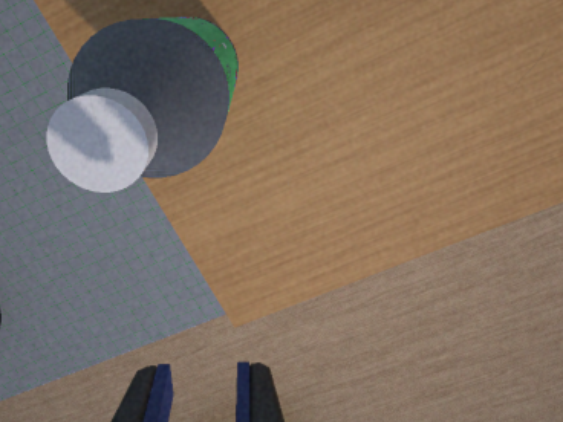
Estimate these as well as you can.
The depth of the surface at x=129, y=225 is 36.5cm.
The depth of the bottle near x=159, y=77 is 14.8cm.
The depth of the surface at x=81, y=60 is 16.0cm.
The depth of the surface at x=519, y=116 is 34.4cm.
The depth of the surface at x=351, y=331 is 161.6cm.
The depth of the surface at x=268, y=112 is 33.0cm.
